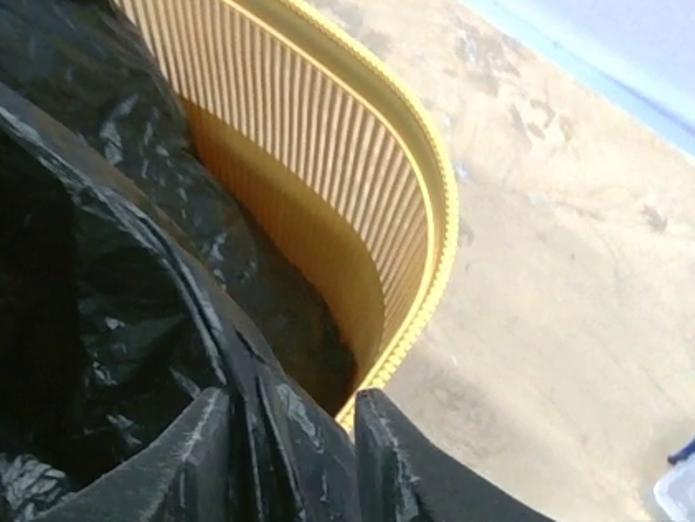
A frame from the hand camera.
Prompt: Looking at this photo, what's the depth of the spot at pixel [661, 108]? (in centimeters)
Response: about 64.0 cm

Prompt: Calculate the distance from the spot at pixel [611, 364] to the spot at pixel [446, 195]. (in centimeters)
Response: about 35.3 cm

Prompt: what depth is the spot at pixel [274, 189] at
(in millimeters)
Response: about 370 mm

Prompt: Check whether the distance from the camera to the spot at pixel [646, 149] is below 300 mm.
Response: no

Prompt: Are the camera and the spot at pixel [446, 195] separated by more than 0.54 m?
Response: no

